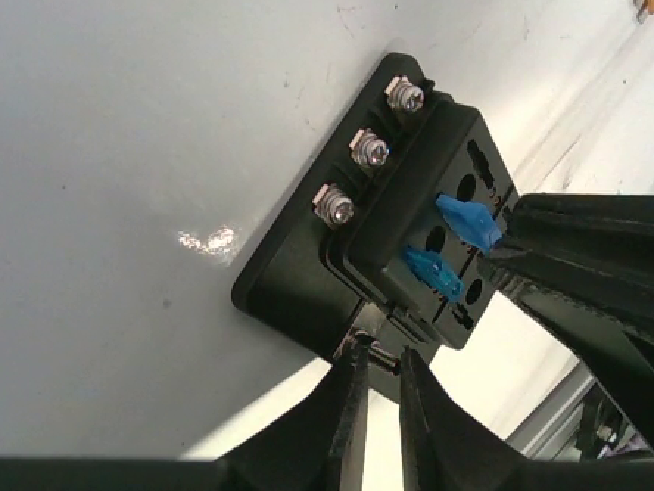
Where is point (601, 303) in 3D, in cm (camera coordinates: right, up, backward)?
(5.5, -1.1, -11.0)

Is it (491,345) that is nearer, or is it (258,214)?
(258,214)

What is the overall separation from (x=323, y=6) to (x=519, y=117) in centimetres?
9.3

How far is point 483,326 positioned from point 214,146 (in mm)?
142

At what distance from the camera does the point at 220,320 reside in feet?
0.416

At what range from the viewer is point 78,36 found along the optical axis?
0.091m

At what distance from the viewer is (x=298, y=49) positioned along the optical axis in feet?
0.388

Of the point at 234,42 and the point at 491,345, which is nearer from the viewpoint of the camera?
the point at 234,42

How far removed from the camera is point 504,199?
155 mm

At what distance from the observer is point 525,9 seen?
0.553 feet

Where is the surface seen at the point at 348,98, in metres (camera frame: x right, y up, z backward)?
(0.005, 0.033, -0.132)

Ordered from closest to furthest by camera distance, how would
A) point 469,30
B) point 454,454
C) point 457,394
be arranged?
point 454,454 < point 469,30 < point 457,394

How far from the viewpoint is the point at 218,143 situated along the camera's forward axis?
11.3cm

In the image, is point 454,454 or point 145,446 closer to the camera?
point 454,454

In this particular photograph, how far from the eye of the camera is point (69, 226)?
0.099m

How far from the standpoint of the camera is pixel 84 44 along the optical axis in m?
0.092

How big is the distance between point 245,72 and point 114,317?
5.1 centimetres

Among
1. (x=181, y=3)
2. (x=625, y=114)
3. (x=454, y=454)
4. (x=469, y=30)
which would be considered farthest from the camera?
(x=625, y=114)

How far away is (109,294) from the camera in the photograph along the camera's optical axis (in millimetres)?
107

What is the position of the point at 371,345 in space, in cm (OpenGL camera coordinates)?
(1.2, -2.7, -15.3)

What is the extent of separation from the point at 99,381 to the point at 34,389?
0.011m

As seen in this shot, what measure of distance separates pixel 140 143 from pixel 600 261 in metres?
0.086

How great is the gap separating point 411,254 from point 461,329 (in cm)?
4.4
